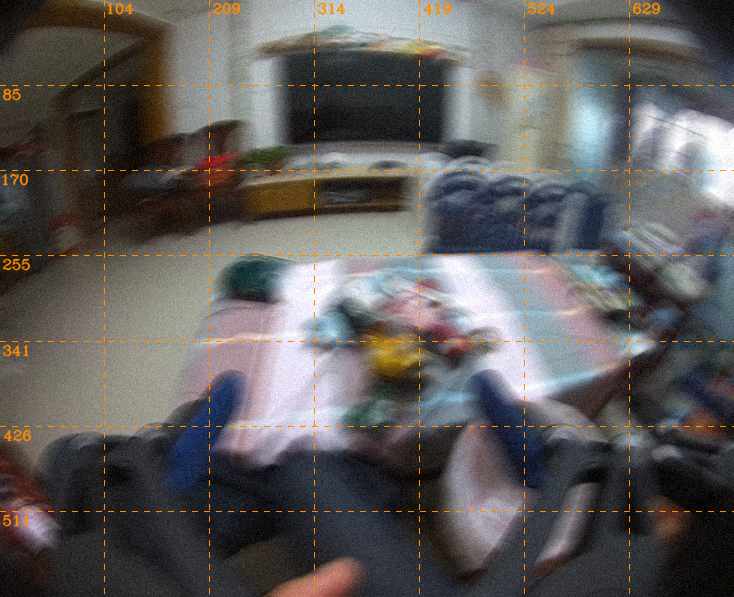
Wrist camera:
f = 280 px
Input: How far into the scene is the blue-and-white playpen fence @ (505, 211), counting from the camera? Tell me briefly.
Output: 1.69 metres, roughly.
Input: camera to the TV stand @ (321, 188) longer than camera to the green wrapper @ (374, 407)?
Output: Yes.
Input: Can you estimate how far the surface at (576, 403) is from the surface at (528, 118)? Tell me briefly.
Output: Estimated: 2.80 metres.
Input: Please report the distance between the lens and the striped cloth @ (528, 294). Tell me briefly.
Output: Maybe 0.67 metres.
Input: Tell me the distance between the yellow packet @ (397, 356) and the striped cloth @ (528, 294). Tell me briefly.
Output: 0.50 metres or so.
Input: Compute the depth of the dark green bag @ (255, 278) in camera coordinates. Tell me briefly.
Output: It's 0.64 metres away.
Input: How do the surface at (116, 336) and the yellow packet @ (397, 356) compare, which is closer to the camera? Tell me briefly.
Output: That would be the yellow packet @ (397, 356).
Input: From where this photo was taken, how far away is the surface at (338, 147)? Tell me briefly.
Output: I'd estimate 2.52 metres.
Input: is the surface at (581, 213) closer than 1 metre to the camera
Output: No.
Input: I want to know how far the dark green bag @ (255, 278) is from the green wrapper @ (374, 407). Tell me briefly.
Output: Straight line: 0.42 metres.
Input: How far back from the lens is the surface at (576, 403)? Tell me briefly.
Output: It's 0.43 metres away.
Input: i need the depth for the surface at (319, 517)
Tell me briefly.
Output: 0.24 metres or so.
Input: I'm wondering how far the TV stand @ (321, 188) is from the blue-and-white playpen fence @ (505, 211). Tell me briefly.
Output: That's roughly 1.55 metres.
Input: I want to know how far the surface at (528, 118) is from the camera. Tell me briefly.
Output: That's 1.98 metres.
